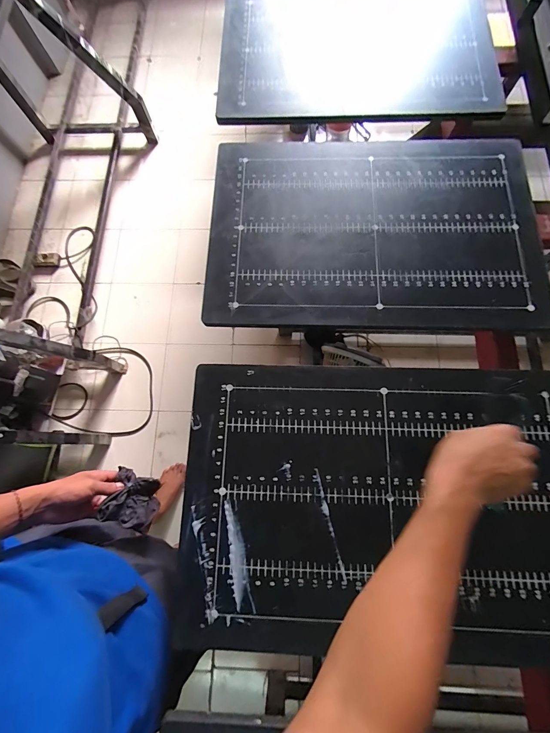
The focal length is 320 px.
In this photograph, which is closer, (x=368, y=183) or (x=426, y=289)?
(x=426, y=289)

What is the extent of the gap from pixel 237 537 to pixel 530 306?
0.61 m

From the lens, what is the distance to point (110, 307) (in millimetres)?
1597

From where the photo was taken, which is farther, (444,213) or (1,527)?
(444,213)

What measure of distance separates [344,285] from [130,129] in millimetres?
2017

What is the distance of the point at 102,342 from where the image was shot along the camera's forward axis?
1553 mm

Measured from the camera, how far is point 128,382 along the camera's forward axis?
59.38 inches

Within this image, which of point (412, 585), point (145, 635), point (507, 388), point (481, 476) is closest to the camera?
point (412, 585)

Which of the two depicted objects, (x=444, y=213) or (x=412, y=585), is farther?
(x=444, y=213)

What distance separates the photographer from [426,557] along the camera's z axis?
29.3cm

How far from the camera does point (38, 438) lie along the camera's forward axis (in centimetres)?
109.1

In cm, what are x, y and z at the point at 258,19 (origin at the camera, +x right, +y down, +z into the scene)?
(-3.7, -80.7, 72.3)

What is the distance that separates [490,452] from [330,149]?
23.91 inches

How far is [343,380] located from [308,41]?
86.4cm

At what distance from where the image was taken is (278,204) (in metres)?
0.60

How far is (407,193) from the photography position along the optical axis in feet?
1.96

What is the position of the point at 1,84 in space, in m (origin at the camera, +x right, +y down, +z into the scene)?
(-1.440, -1.490, 1.654)

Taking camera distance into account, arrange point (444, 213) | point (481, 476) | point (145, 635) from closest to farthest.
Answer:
point (481, 476) < point (145, 635) < point (444, 213)

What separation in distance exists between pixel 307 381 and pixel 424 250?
0.33 metres

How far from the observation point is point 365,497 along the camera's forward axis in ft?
1.54

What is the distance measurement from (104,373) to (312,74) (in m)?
1.41

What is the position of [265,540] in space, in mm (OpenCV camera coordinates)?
(-14, 253, 461)

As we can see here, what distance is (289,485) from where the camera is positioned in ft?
1.57
